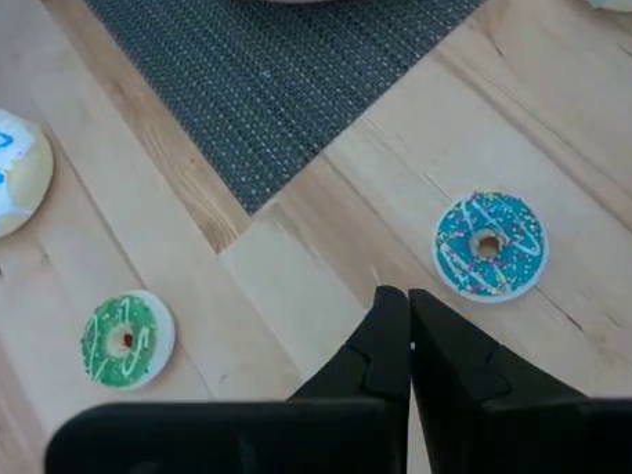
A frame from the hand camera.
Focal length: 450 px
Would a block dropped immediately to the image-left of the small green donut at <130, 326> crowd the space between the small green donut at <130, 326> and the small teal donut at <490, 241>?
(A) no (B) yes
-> A
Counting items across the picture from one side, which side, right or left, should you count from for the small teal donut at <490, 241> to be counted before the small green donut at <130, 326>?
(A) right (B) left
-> A
